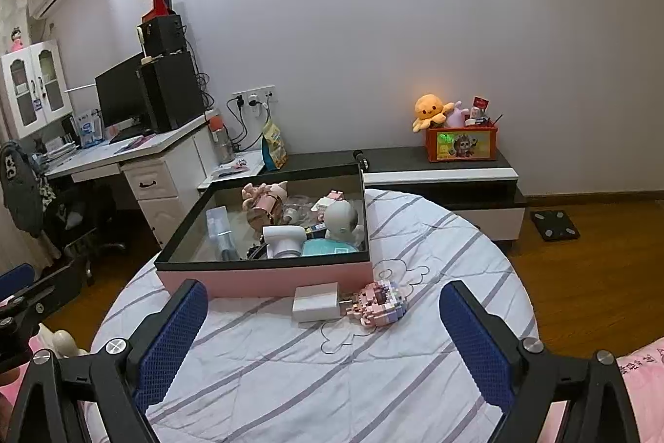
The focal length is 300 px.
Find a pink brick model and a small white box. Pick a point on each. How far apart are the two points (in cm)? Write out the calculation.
Pink brick model: pixel (378, 300), depth ≈ 29.7 cm
Small white box: pixel (316, 302), depth ≈ 30.9 cm
Difference across the image ≈ 6.4 cm
Depth difference = 30.9 - 29.7 = 1.2 cm
Distance = √(difference across the image² + depth difference²) = √(6.4² + 1.2²) = 6.5 cm
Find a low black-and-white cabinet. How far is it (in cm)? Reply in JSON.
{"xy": [444, 169], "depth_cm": 120.0}
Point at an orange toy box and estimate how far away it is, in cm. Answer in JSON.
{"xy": [462, 141], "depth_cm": 120.5}
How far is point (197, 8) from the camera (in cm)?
128.6
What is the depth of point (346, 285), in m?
0.330
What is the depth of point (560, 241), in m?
1.186
